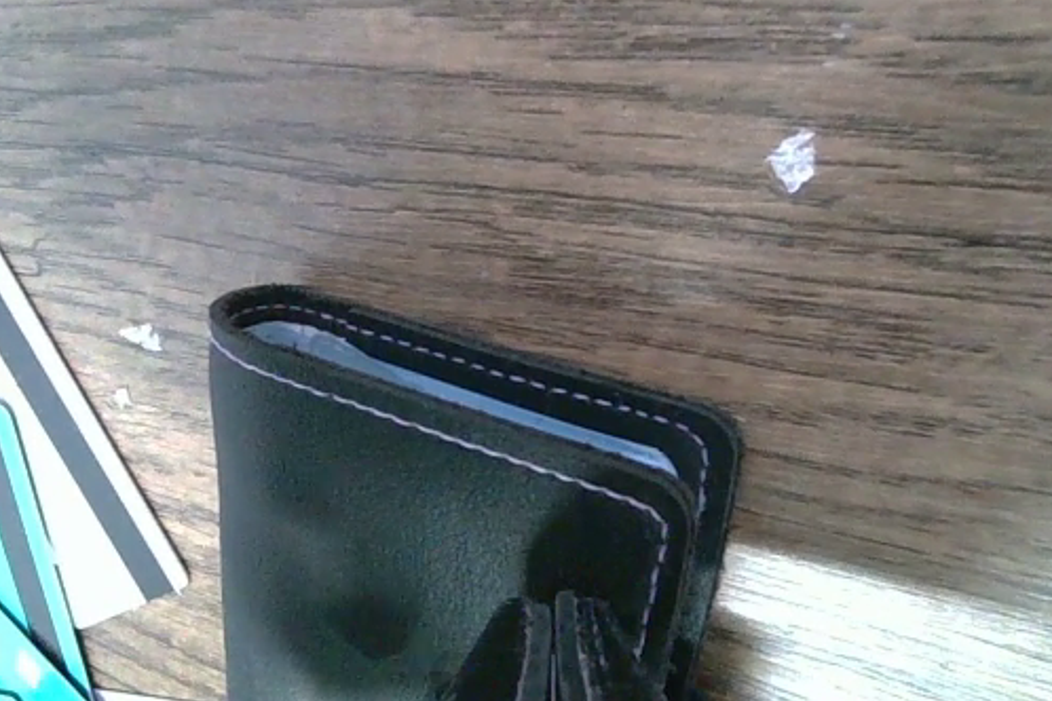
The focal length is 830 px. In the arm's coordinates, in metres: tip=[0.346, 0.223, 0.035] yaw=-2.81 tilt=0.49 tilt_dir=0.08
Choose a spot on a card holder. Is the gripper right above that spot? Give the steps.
Card holder: pixel (419, 476)
Where the gripper would land: (622, 560)
Offset right in the image: about -0.017 m
Offset up in the image: about 0.019 m
Image right, in the arm's axes = (cos(yaw), sin(yaw)) = (cos(-2.81), sin(-2.81)) = (-0.946, -0.326)
Image up, in the arm's axes = (-sin(yaw), cos(yaw)) = (0.326, -0.946)
Move = offset right * image right + offset up * image up = -0.017 * (-0.946, -0.326) + 0.019 * (0.326, -0.946) = (0.022, -0.012) m
Target = tip + move = (0.346, 0.223) + (0.022, -0.012) = (0.368, 0.211) m
Length of the move = sqrt(0.022^2 + (-0.012)^2) = 0.025 m
Lined up (within 0.02 m)? 0.025 >= 0.02, so no
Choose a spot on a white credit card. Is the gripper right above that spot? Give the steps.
White credit card: pixel (117, 562)
Where the gripper would land: (622, 560)
Offset right in the image: about -0.115 m
Offset up in the image: about -0.035 m
Image right, in the arm's axes = (cos(yaw), sin(yaw)) = (cos(-2.81), sin(-2.81)) = (-0.946, -0.326)
Image up, in the arm's axes = (-sin(yaw), cos(yaw)) = (0.326, -0.946)
Move = offset right * image right + offset up * image up = -0.115 * (-0.946, -0.326) + (-0.035) * (0.326, -0.946) = (0.097, 0.071) m
Target = tip + move = (0.346, 0.223) + (0.097, 0.071) = (0.443, 0.294) m
Length of the move = sqrt(0.097^2 + 0.071^2) = 0.120 m
Lined up (within 0.02 m)? 0.120 >= 0.02, so no
